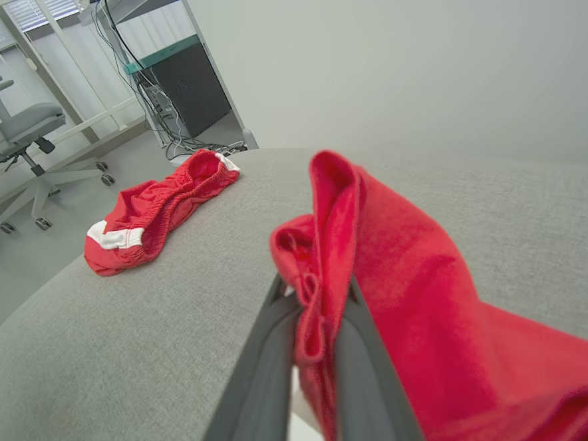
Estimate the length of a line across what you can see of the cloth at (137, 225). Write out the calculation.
True span ≈ 20.8 cm
Edge pixels: (92, 269), (213, 152)
Span in the image = √((213 - 92)² + (269 - 152)²) = 168 px
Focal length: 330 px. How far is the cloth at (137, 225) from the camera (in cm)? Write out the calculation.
Distance = focal length × true span / span in the image = 330 × 20.8 / 168 = 40.9 cm
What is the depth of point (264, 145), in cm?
105.0
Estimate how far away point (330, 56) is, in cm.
67.5
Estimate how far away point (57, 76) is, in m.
2.415
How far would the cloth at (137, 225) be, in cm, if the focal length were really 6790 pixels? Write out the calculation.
Distance = focal length × true span / span in the image = 6790 × 20.8 / 168 = 840.7 cm
